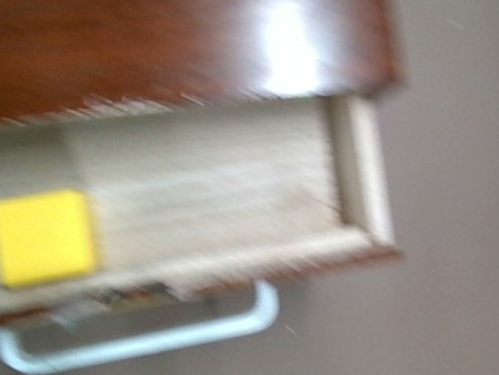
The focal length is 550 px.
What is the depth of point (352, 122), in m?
0.371
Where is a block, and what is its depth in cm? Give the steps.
Position in the image: (43, 238)
Endpoints: (36, 195), (51, 281)
Size in the image = sqrt((51 - 36)^2 + (281 - 195)^2) = 87 px
Real size: about 5.2 cm
Depth = focal length * real size / size in the image = 550 * 5.2 / 87 = 32.9 cm
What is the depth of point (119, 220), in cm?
36.8
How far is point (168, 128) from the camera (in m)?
0.378
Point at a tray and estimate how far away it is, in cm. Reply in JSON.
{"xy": [358, 188], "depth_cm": 37.9}
